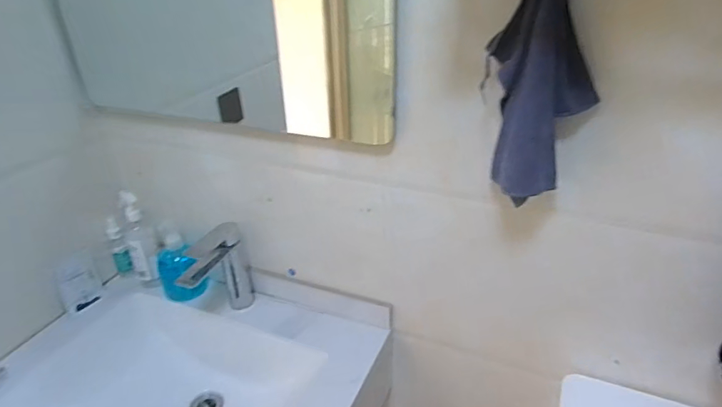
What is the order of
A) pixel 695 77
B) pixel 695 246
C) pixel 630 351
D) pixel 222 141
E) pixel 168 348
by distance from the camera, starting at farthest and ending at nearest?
pixel 168 348
pixel 222 141
pixel 630 351
pixel 695 246
pixel 695 77

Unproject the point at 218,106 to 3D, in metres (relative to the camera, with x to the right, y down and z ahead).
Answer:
(-0.377, -0.258, 1.289)

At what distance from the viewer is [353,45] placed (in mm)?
2145

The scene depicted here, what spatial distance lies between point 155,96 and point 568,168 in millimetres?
905

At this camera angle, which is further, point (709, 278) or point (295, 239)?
point (295, 239)

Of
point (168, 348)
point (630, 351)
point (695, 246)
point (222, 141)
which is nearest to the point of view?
point (695, 246)

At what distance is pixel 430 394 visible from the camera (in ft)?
3.399

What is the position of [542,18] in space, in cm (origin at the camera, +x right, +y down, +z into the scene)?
(19.2, -19.6, 51.5)

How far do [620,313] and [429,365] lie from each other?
1.369 feet

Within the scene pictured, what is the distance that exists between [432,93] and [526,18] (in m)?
0.159

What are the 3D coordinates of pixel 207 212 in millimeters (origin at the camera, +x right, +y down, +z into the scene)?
(-297, 17, 944)

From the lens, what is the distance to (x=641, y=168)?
1.929 ft

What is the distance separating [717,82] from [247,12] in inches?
45.60

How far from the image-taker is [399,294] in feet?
2.789

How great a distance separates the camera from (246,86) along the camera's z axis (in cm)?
138.5

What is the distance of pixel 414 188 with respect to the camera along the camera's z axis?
728mm

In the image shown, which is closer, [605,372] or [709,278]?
[709,278]

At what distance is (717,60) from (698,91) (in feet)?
0.117

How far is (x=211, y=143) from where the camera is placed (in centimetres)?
88.3

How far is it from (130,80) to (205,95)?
0.746 ft

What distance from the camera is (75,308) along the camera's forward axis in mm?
965

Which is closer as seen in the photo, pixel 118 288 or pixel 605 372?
pixel 605 372

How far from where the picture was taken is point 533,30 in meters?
0.522
